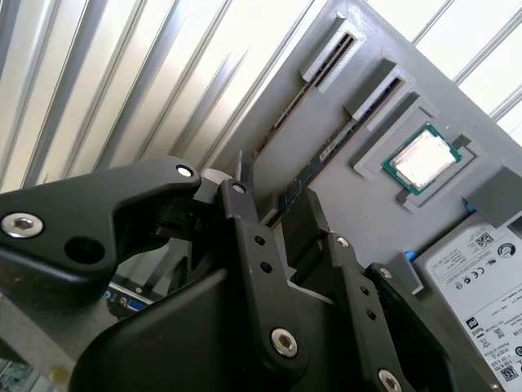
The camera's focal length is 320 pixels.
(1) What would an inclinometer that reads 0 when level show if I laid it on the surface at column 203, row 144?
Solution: Approximately 0 deg
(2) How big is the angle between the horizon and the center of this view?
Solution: Approximately 61 deg
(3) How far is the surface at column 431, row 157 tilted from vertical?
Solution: Approximately 88 deg
